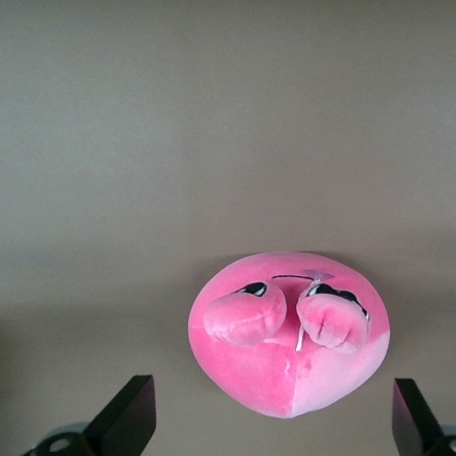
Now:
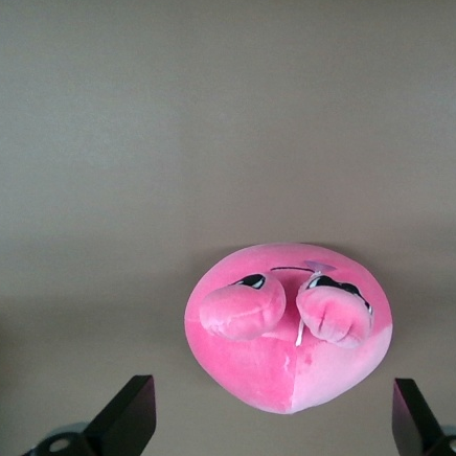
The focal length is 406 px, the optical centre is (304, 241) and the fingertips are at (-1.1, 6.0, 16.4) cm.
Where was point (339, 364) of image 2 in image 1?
[338, 369]
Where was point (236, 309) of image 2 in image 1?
[239, 316]
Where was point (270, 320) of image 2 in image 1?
[271, 326]
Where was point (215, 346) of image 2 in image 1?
[218, 352]
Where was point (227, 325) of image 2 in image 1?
[230, 331]
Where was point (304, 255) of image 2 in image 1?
[304, 264]
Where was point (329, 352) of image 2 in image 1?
[329, 358]
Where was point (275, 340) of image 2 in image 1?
[276, 346]
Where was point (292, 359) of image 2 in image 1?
[292, 364]
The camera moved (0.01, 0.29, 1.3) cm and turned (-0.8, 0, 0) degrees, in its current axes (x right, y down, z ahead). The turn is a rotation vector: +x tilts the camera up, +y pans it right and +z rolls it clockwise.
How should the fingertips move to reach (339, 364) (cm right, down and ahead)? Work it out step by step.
In image 1: (338, 369)
Lens distortion: small
Without the rotation = (338, 369) rotated by (0.8, 0, 0) degrees = (338, 363)
Disparity in x = 338 - 339 = -1 px, too small to triangulate
Depth by eye ≈ 31.4 cm
Right of the camera = (x - centre x) × depth / focal length = (339 - 304) × 31.4 / 406 = 2.7 cm
Down from the camera = (y - centre y) × depth / focal length = (364 - 241) × 31.4 / 406 = 9.5 cm
From the fingertips = (right, down, depth) - fingertips = (2.7, 9.5, 31.4) - (-1.1, 6.0, 16.4) = (3.8, 3.5, 15.0) cm
Would the fingertips close on that exact spot? no
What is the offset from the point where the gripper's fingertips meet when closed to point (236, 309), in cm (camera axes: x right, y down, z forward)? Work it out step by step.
In image 1: (239, 316)
Lens distortion: small
Without the rotation = (239, 316) rotated by (0.8, 0, 0) degrees = (239, 310)
Disparity in x = 239 - 236 = 3 px, too small to triangulate
Depth by eye ≈ 24.5 cm
Right of the camera = (x - centre x) × depth / focal length = (236 - 304) × 24.5 / 406 = -4.1 cm
Down from the camera = (y - centre y) × depth / focal length = (309 - 241) × 24.5 / 406 = 4.1 cm
From the fingertips = (right, down, depth) - fingertips = (-4.1, 4.1, 24.5) - (-1.1, 6.0, 16.4) = (-3.0, -1.9, 8.1) cm
Would the fingertips close on that exact spot? no
